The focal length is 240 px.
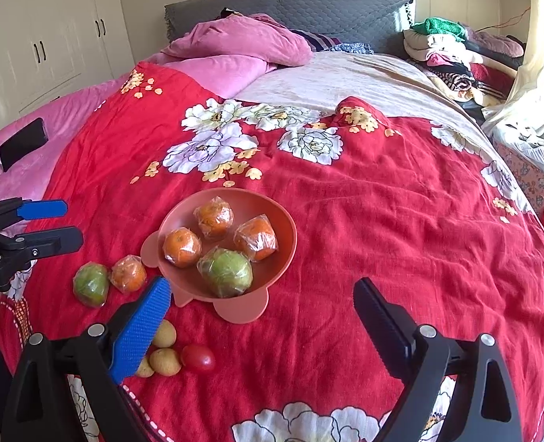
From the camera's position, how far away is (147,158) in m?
0.396

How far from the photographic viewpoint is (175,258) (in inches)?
8.94

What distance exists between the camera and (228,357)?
0.173m

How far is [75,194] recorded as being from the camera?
14.04 inches

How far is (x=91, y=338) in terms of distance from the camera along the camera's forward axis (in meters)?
0.060

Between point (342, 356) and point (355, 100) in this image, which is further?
point (355, 100)

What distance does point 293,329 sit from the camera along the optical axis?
0.578 ft

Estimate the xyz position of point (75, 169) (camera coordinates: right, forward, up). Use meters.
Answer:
(-0.384, 0.353, 0.098)

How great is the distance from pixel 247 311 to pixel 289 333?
0.128ft

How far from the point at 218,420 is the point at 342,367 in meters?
0.102

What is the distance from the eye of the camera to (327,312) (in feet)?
0.603

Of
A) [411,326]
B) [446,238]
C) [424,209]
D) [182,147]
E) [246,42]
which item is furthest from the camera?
[246,42]

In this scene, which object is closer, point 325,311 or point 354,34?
point 325,311

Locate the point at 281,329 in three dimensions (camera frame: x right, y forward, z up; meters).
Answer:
(0.008, 0.180, -0.086)

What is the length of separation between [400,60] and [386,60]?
21.8cm

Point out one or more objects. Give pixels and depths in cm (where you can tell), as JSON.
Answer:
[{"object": "wrapped green fruit", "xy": [91, 283], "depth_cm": 20.0}, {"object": "red tomato", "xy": [197, 358], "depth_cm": 16.4}, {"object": "grey headboard", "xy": [304, 0]}, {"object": "pink bowl", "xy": [284, 217], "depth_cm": 25.0}, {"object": "black phone", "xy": [22, 143]}]

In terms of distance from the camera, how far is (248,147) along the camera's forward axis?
397 millimetres

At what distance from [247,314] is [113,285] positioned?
166 millimetres
